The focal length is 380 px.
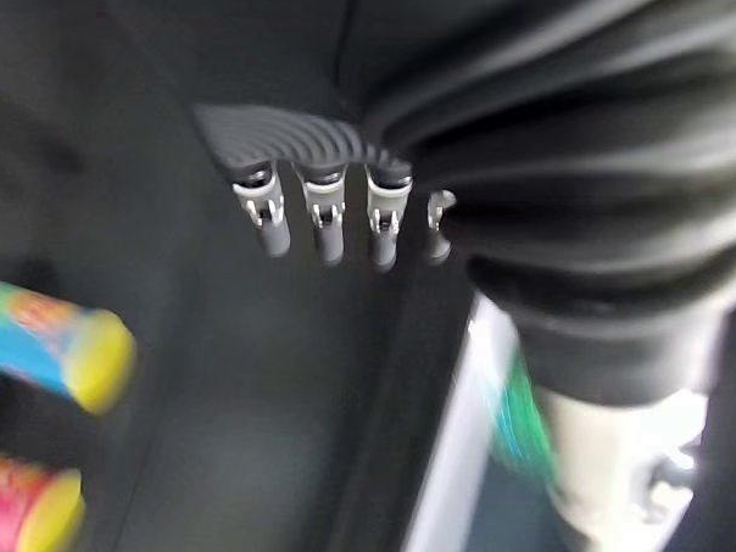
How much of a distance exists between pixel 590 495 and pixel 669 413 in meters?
0.064

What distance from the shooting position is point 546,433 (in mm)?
126

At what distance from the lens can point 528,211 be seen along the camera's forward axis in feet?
0.210

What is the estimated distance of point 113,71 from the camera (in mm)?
504

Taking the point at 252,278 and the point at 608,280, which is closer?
the point at 608,280

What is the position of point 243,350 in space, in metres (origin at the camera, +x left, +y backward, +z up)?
(0.185, -0.569, -0.112)

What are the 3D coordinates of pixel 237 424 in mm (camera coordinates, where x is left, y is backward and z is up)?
(202, -584, -230)

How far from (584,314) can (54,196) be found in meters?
0.645

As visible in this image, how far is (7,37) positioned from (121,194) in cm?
18.6

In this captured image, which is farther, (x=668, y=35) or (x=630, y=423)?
(x=630, y=423)

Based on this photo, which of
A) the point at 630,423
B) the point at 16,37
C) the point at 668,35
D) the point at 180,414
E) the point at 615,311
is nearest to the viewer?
the point at 668,35

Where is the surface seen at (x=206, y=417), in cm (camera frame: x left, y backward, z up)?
(24.6, -58.1, -21.7)

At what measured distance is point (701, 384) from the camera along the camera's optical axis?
0.065m

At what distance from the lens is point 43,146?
488 mm

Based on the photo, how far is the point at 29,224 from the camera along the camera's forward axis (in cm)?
49.1

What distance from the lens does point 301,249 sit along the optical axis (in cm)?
55.1

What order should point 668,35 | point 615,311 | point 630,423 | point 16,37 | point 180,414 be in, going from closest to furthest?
point 668,35, point 615,311, point 630,423, point 16,37, point 180,414

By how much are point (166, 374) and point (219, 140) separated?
57.4 cm

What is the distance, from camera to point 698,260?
55 mm

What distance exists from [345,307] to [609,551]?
42.9 centimetres

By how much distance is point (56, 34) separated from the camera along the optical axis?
0.472m

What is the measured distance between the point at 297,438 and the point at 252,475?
0.096 metres

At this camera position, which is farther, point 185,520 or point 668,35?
point 185,520
